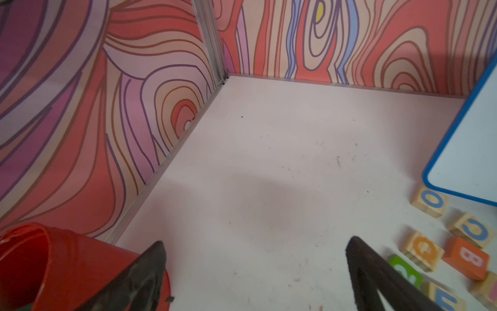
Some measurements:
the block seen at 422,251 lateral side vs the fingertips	right
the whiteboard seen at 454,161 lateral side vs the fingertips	right
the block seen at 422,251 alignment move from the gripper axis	right 20.5 centimeters / down 10.3 centimeters
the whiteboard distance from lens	22.0 centimeters
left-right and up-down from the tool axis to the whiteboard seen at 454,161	right 26.1 centimeters / down 2.1 centimeters
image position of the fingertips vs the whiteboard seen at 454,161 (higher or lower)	lower
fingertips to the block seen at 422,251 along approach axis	7.3 centimeters
